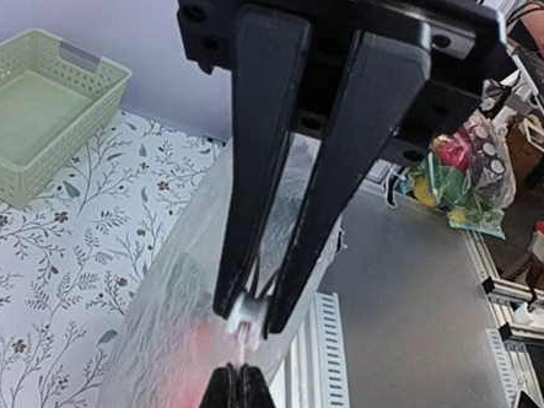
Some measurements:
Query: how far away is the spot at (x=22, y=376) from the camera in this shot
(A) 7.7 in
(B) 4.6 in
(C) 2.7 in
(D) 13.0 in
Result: (D)
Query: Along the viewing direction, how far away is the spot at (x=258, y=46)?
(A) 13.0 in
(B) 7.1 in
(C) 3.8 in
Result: (C)
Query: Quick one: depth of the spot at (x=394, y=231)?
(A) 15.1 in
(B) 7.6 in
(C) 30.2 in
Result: (C)
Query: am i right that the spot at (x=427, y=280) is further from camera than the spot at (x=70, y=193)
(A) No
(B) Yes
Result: (B)
